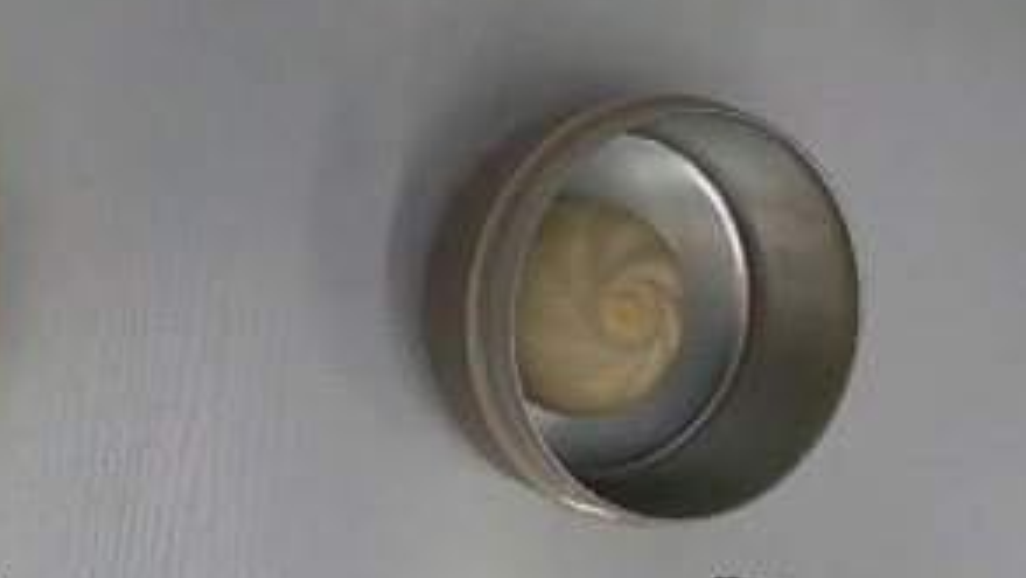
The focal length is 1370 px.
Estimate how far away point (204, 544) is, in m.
0.37
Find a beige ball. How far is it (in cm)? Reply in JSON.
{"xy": [604, 281], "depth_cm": 35.9}
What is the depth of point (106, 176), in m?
0.35
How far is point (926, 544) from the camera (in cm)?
46.3
